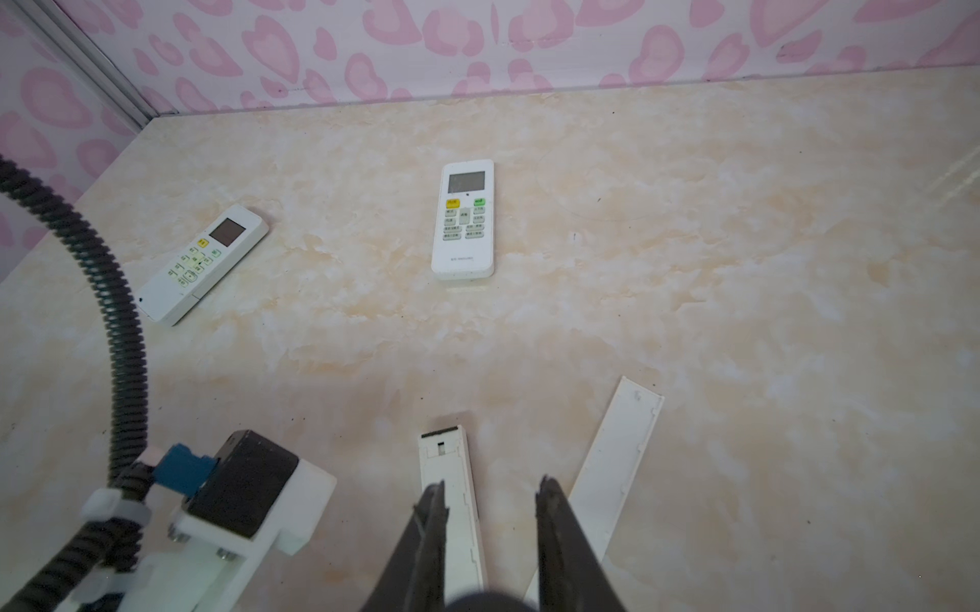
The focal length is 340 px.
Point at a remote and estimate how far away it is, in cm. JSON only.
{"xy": [464, 209], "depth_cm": 32.1}
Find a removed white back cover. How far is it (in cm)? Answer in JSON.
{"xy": [597, 498], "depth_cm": 21.1}
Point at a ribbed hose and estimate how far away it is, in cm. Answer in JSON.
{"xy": [117, 534], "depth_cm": 11.0}
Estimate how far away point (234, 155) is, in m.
0.452
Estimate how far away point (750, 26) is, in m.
0.371
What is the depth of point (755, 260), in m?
0.274
